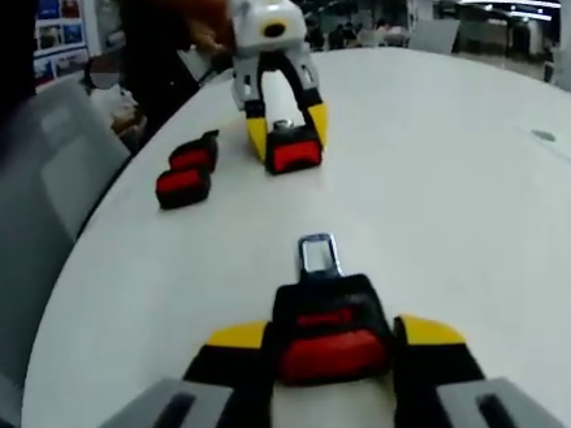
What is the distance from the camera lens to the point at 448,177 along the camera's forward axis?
217 mm

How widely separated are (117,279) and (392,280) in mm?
204

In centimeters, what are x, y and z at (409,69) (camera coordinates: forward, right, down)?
(67.7, 35.7, -43.3)

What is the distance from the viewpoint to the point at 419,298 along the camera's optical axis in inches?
5.26

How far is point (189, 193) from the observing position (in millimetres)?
241

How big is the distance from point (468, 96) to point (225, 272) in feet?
1.746

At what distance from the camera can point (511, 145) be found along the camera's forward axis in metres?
0.247

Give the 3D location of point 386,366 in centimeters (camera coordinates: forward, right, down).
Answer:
(9.6, 4.0, 6.4)

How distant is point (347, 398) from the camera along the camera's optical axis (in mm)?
101

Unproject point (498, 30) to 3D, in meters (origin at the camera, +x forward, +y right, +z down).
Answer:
(3.276, 4.103, -3.688)

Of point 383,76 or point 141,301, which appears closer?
point 141,301

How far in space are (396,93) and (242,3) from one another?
1.193 feet

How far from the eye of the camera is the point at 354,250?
6.84 inches

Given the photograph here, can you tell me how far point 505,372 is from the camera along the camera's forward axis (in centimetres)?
8.3

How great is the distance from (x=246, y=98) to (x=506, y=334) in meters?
0.305

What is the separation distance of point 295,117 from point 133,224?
0.286 metres

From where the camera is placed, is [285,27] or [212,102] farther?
[212,102]

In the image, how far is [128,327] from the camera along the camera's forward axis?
0.499 feet

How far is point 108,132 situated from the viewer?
0.394m

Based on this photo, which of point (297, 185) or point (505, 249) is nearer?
point (505, 249)

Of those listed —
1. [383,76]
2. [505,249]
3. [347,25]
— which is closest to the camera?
[505,249]

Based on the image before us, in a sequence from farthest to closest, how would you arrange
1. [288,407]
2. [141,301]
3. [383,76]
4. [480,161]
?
[383,76] > [480,161] > [141,301] > [288,407]
